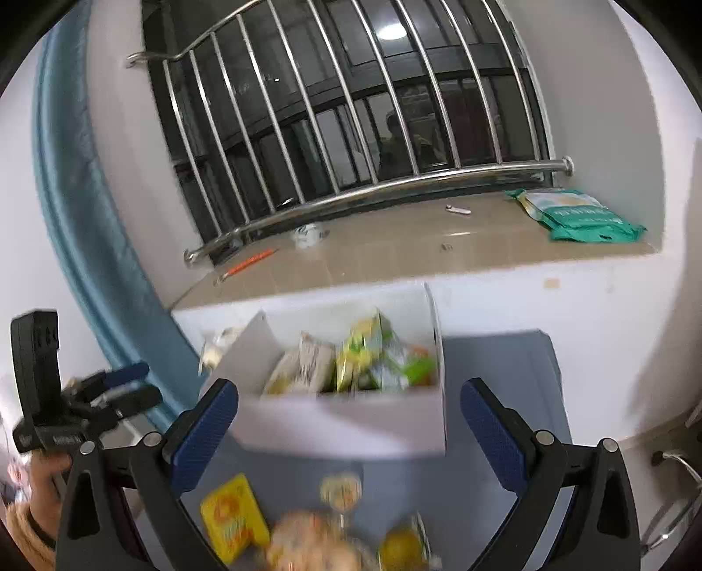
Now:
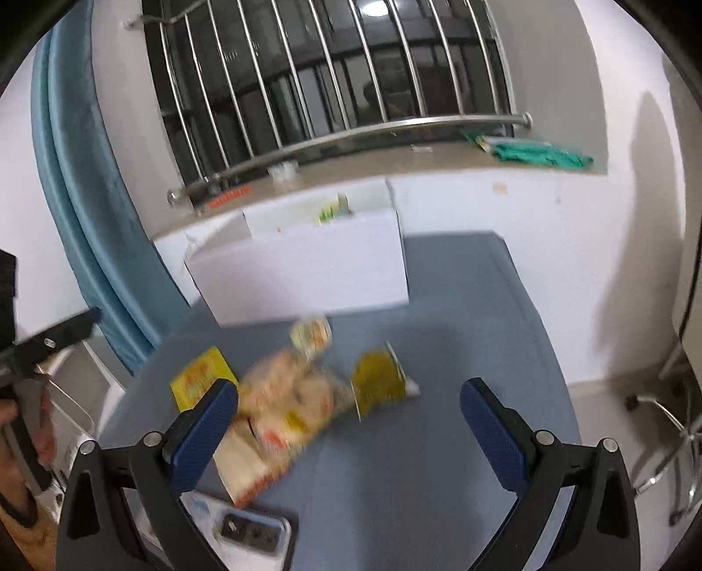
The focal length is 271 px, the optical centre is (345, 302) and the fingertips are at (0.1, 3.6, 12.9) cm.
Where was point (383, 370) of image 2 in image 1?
[409, 557]
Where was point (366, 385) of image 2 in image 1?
[392, 567]
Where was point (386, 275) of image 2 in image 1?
[423, 434]
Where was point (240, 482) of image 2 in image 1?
out of view
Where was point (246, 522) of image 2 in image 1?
out of view
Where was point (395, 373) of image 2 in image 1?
[421, 553]
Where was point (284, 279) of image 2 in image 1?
[312, 428]
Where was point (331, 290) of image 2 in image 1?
[364, 440]
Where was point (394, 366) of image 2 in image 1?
[420, 545]
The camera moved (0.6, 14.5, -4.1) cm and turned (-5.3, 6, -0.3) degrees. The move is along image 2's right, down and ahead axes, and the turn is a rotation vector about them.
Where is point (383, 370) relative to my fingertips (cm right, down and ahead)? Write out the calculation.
In image 1: (409, 557)
Lens distortion: too large to triangulate
Depth ≈ 21.9 cm
Right of the camera ≈ 3.1 cm
Down from the camera ≈ 5.7 cm
Offset = (right, down, depth) - fingertips = (3.1, 5.7, 21.9) - (0.1, 3.6, 12.9) = (3.0, 2.1, 9.0) cm
If I closed now, would that point be between the fingertips? no
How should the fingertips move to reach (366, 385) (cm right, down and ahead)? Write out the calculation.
In image 1: (392, 567)
Lens distortion: too large to triangulate
Depth ≈ 21.5 cm
Right of the camera ≈ 1.7 cm
Down from the camera ≈ 6.8 cm
Offset = (right, down, depth) - fingertips = (1.7, 6.8, 21.5) - (0.1, 3.6, 12.9) = (1.6, 3.2, 8.6) cm
If I closed now, would that point be between the fingertips? no
